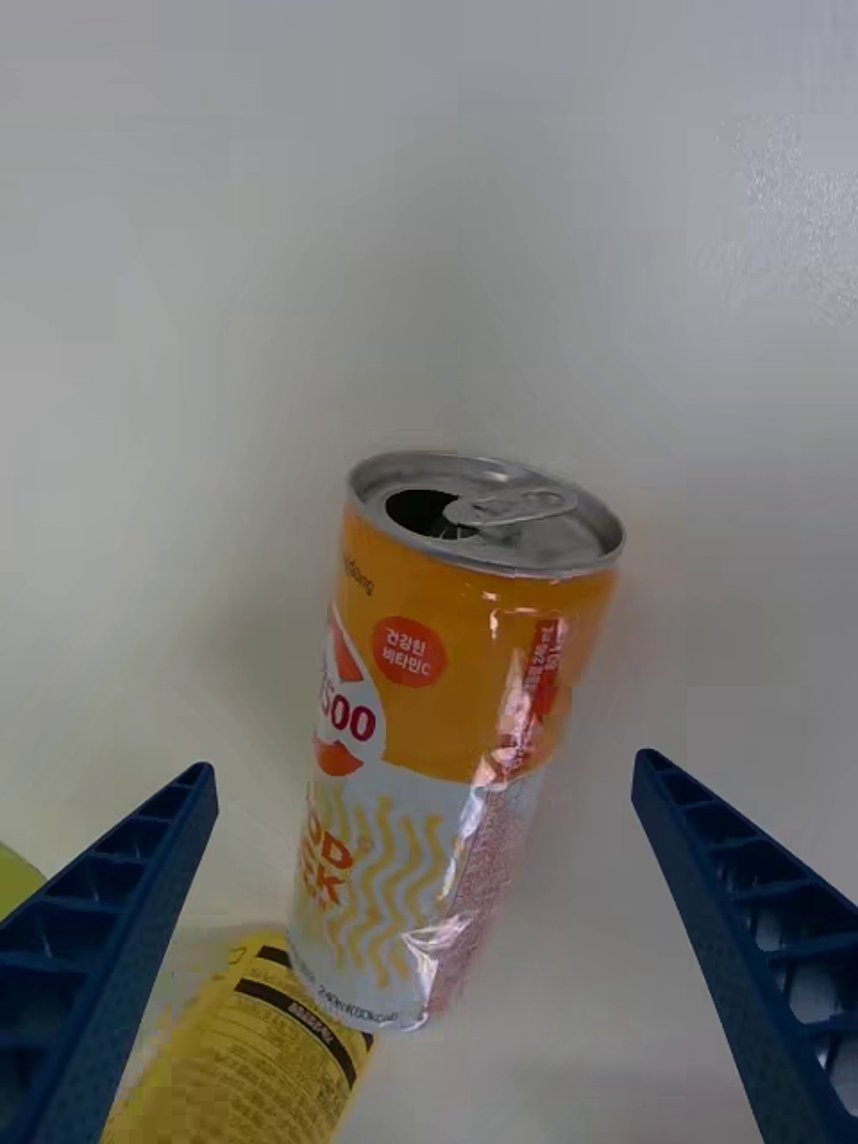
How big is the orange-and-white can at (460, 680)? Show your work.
True span ≈ 13.6 cm
Opposite edges: (409, 1031), (493, 461)
Span in pixels = √((493 - 409)² + (1031 - 461)²) = 576 px
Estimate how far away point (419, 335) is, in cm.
15.0
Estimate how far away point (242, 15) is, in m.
0.137
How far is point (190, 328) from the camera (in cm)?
16.8
